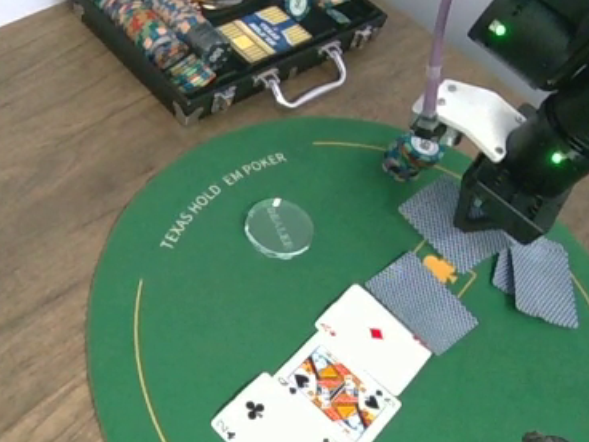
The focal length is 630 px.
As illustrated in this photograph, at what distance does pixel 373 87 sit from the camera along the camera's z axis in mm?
723

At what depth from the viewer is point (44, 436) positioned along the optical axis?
407 mm

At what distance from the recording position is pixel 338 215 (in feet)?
1.950

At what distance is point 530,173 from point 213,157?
0.277 metres

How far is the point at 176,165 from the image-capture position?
0.580m

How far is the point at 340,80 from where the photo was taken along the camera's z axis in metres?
0.698

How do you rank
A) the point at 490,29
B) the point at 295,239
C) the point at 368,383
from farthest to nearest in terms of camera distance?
1. the point at 295,239
2. the point at 368,383
3. the point at 490,29

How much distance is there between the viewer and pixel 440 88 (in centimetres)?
49.6

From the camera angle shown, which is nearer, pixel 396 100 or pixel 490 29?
pixel 490 29

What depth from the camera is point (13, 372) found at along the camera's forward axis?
0.427 meters

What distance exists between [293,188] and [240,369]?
194mm

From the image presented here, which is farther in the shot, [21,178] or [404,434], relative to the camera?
[21,178]

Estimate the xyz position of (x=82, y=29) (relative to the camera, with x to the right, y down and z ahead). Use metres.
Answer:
(-0.230, -0.207, 0.662)

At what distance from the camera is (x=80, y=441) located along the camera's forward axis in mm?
412

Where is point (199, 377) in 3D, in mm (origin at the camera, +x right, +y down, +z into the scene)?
(-72, 117, 461)

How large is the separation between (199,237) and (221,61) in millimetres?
207

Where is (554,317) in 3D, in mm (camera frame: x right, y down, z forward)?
(228, 86, 582)

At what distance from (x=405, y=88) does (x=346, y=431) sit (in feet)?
1.361

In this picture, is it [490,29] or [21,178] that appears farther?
[21,178]

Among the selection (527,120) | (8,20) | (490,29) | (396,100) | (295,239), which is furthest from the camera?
(396,100)

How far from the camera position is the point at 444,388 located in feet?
1.686

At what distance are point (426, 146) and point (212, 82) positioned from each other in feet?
0.698

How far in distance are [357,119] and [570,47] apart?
29.7cm
